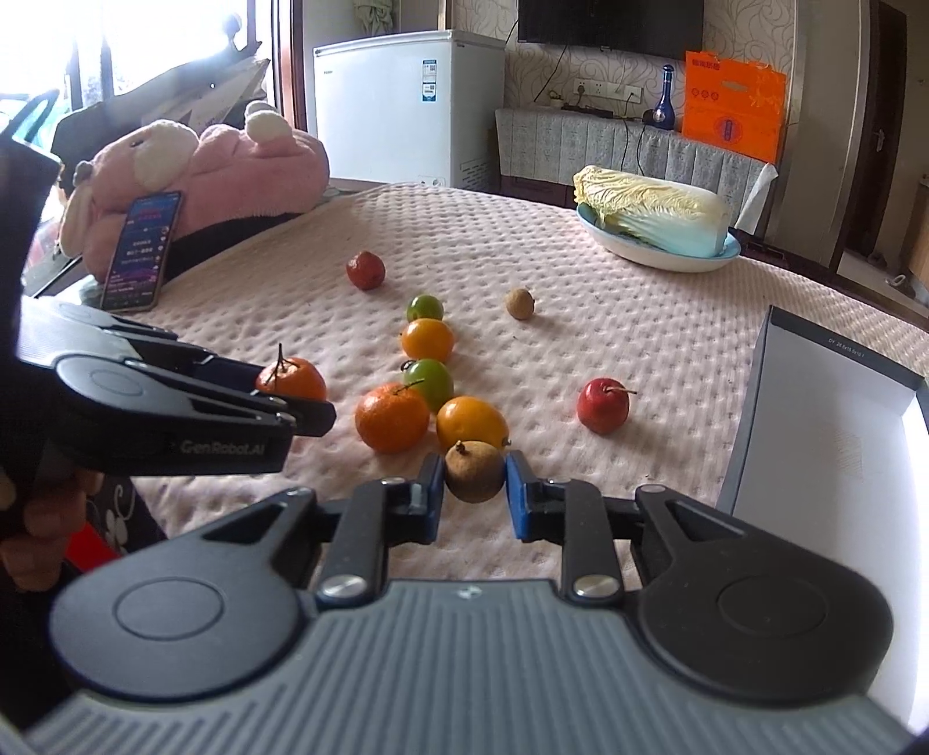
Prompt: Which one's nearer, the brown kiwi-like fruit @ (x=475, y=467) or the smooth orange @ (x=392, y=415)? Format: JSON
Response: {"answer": "brown kiwi-like fruit"}

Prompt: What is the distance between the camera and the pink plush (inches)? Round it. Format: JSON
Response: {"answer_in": 17}

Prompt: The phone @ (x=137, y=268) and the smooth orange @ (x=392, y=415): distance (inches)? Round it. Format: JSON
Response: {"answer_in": 15}

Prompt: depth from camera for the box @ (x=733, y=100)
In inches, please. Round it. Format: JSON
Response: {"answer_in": 46}

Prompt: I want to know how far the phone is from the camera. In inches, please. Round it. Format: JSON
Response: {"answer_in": 14}

